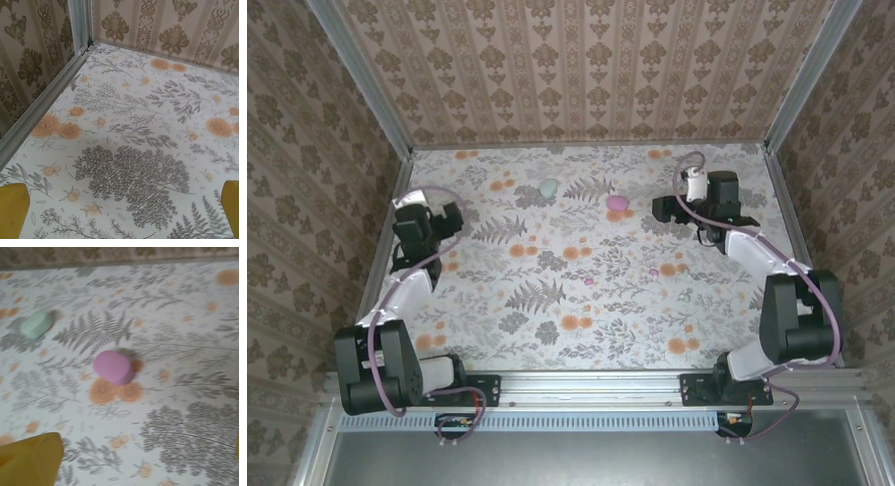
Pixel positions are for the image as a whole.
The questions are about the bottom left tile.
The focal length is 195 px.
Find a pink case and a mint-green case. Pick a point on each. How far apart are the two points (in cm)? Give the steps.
Pink case: at (112, 367), depth ~ 26.4 cm
Mint-green case: at (37, 324), depth ~ 35.4 cm
Offset in the image plane ~ 17.4 cm
Depth offset = 35.4 - 26.4 = 9.0 cm
Distance = sqrt(offset in the image plane**2 + depth offset**2) = sqrt(17.4**2 + 9.0**2) = 19.6 cm
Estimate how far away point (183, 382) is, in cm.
25.3
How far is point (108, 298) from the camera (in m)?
0.373
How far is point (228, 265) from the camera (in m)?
0.330
